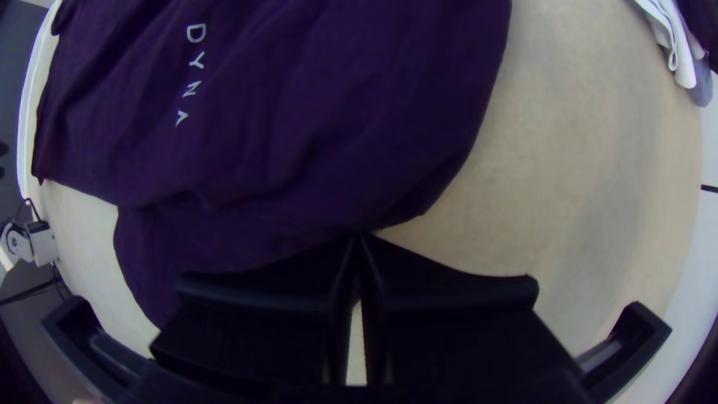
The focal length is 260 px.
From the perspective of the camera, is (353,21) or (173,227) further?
(173,227)

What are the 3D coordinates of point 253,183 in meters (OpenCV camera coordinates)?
(-0.049, 0.006, 0.111)

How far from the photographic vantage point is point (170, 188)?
11.2cm

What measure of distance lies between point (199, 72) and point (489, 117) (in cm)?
14.5

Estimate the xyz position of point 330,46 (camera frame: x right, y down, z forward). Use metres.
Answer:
(-0.013, -0.054, 0.102)

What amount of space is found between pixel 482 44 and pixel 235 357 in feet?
0.438

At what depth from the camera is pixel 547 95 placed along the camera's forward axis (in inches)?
4.00

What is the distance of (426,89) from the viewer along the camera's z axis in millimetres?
101

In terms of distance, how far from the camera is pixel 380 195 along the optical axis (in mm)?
107

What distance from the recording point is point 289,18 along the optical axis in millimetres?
99

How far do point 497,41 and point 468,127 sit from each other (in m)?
0.047

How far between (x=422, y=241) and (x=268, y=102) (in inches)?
3.70

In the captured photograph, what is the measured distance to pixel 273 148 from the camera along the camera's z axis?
0.109 metres

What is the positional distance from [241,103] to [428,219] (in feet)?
0.328

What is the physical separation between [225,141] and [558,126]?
0.542 feet

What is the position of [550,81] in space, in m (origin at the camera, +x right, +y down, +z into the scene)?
(0.099, -0.047, 0.101)

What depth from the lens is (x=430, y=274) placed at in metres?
0.053

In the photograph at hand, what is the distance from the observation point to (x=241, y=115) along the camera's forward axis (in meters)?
0.107

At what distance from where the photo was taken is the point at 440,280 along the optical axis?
49 millimetres

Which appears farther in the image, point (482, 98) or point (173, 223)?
point (173, 223)
